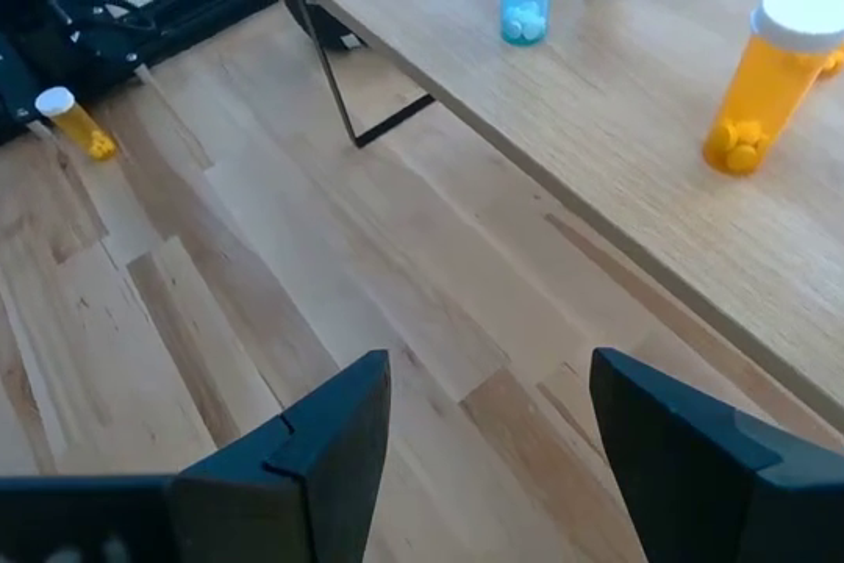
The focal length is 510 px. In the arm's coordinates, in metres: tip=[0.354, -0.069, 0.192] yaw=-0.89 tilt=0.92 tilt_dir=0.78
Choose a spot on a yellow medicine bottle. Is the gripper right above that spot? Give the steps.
Yellow medicine bottle: pixel (804, 28)
Spot straight below the gripper: (519, 505)
Offset right in the image ≈ 0.091 m
Offset up in the image ≈ 0.093 m
Image right, in the arm's axes = (cos(yaw), sin(yaw)) = (cos(-0.89), sin(-0.89)) = (0.629, -0.777)
Image up, in the arm's axes = (-sin(yaw), cos(yaw)) = (0.777, 0.629)
Move = offset right · image right + offset up · image up = 0.091 · (0.629, -0.777) + 0.093 · (0.777, 0.629) = (0.130, -0.012) m
Target = tip + move = (0.354, -0.069) + (0.130, -0.012) = (0.484, -0.081) m
Distance to move = √(0.130² + (-0.012)²) = 0.131 m
Lined up (within 0.02 m)? 0.131 ≥ 0.02, so no
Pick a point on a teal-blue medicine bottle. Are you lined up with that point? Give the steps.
Teal-blue medicine bottle: pixel (532, 28)
Spot straight below the gripper: (519, 505)
Offset right in the image ≈ 0.023 m
Offset up in the image ≈ 0.185 m
Image right, in the arm's axes = (cos(yaw), sin(yaw)) = (cos(-0.89), sin(-0.89)) = (0.629, -0.777)
Image up, in the arm's axes = (-sin(yaw), cos(yaw)) = (0.777, 0.629)
Move = offset right · image right + offset up · image up = 0.023 · (0.629, -0.777) + 0.185 · (0.777, 0.629) = (0.158, 0.098) m
Target = tip + move = (0.354, -0.069) + (0.158, 0.098) = (0.512, 0.029) m
Distance to move = √(0.158² + 0.098²) = 0.186 m
Lined up (within 0.02 m)? 0.186 ≥ 0.02, so no
